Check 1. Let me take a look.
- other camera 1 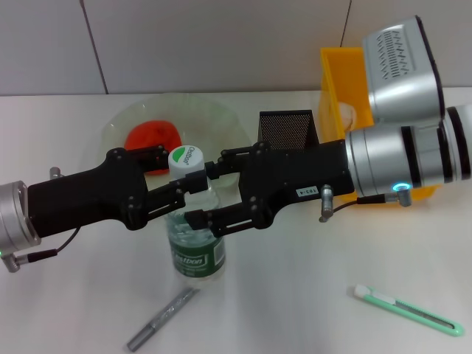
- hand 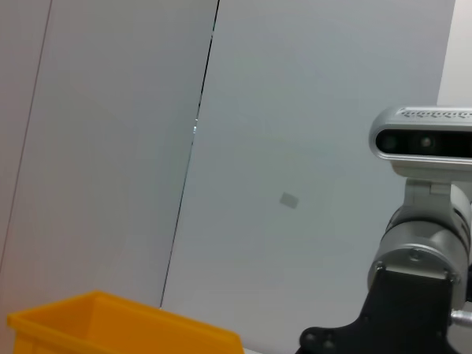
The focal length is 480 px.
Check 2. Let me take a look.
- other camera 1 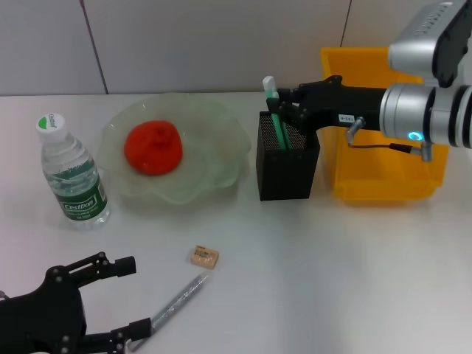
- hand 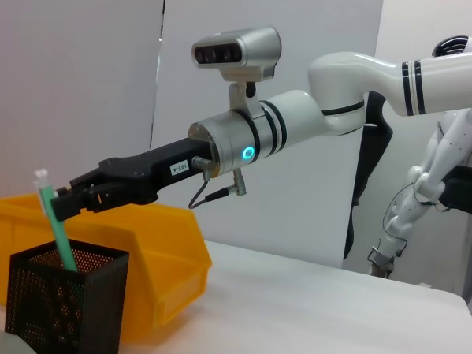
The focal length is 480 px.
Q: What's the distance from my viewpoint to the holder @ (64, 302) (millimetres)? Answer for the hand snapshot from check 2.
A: Approximately 377 mm.
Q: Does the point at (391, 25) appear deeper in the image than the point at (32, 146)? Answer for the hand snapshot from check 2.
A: yes
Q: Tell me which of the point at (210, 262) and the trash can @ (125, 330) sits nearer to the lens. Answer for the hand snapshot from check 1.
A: The trash can @ (125, 330) is nearer the lens.
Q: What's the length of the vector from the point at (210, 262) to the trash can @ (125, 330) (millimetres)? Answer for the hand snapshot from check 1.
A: It's about 323 mm.
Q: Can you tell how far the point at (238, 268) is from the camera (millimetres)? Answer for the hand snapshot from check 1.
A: It's about 843 mm away.
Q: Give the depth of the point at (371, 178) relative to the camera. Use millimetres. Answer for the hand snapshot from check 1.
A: Its depth is about 793 mm.
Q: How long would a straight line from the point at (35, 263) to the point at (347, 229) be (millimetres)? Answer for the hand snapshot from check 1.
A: That's roughly 484 mm.
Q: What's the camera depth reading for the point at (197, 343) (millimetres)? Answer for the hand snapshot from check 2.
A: It's 514 mm away.
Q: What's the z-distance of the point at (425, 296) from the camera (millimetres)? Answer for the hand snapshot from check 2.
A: Maybe 758 mm.
